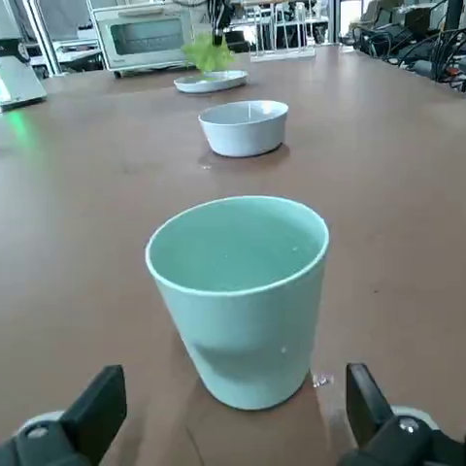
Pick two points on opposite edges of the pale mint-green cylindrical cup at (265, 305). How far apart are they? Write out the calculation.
True size ≈ 10.0 cm
Endpoints: (215, 200), (302, 384)
Size in the image = √((302 − 215)² + (384 − 200)²) = 204 px
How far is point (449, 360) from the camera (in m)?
0.193
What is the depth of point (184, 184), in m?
0.423
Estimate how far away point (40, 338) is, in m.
0.234
